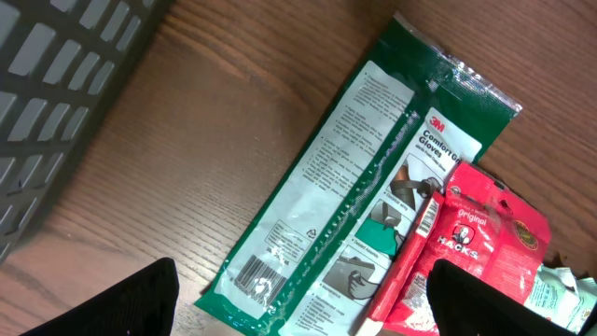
Question: Left/right offset of the red snack packet at 490,236 with respect to the end effector?
Answer: 15.6 centimetres right

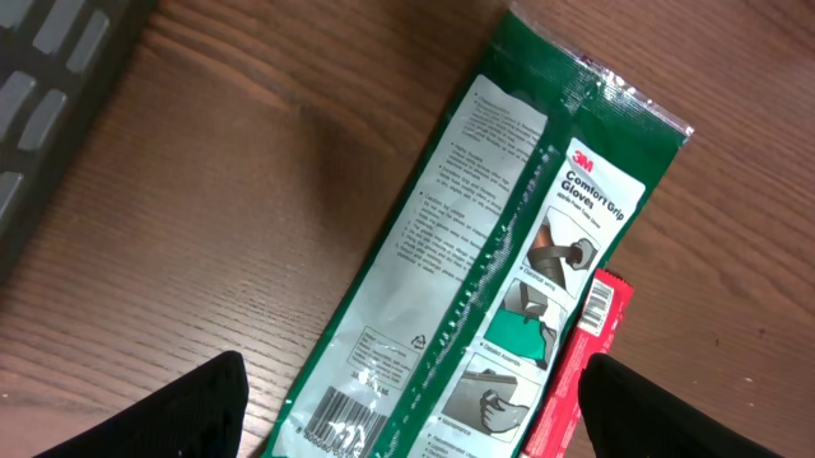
Question: Left/right offset of the red packet at 609,293 with respect to the end effector?
Answer: 12.5 centimetres right

